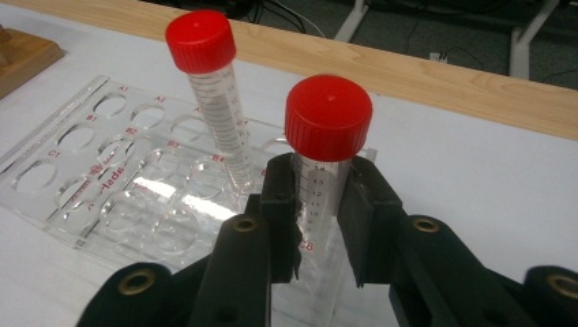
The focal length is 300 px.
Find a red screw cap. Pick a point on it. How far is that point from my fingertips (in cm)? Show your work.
Where the fingertips would meet: pixel (311, 180), depth ≈ 11.2 cm
Red screw cap: pixel (330, 109), depth ≈ 6.3 cm
Ahead = object depth - fingertip depth = 6.3 - 11.2 = -4.9 cm
Right of the fingertips ≈ 0.0 cm
Down from the fingertips ≈ -1.8 cm
Straight-line distance = sqrt(ahead^2 + right^2 + down^2) = sqrt((-4.9)^2 + 0.0^2 + (-1.8)^2) = 5.2 cm
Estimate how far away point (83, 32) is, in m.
0.323
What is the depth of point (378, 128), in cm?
23.6
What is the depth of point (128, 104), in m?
0.154
